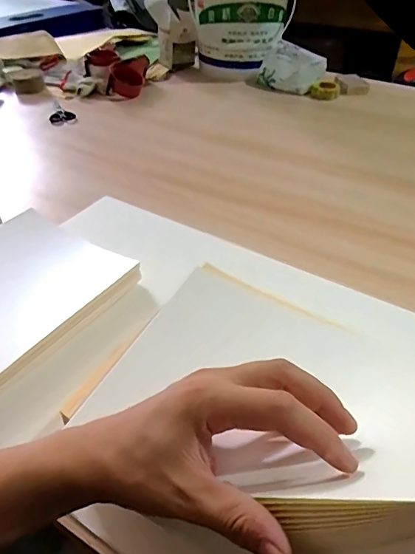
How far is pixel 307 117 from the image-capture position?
35.92 inches

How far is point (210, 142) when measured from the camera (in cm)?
83.0

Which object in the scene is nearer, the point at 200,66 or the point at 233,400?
the point at 233,400

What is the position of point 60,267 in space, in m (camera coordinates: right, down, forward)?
(-0.179, -0.012, 0.531)

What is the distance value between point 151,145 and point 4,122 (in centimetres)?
34.3

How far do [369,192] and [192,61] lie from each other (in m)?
0.637

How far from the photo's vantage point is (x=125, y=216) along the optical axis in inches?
24.50

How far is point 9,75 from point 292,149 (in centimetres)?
68.6

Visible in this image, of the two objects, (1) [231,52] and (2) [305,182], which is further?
(1) [231,52]

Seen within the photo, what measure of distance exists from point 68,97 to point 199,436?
0.926 metres

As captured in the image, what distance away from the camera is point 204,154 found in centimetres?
79.6

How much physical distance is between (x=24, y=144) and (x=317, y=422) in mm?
805

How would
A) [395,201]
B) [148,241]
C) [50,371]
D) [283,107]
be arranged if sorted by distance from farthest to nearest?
[283,107] → [395,201] → [148,241] → [50,371]

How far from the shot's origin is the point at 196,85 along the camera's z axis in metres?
1.027

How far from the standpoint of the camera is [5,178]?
0.768 metres

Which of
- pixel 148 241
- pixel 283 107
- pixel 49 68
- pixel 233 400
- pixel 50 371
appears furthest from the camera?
pixel 49 68

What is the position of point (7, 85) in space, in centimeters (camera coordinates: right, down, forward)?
(-46.0, -44.2, 100.4)

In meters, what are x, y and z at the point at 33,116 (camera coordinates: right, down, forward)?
(-0.369, -0.340, 0.923)

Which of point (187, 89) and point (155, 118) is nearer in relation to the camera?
point (155, 118)

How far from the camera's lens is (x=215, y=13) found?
3.083 feet

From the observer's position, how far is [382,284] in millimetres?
558

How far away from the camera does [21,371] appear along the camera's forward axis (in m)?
0.431

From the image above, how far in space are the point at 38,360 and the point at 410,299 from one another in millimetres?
432
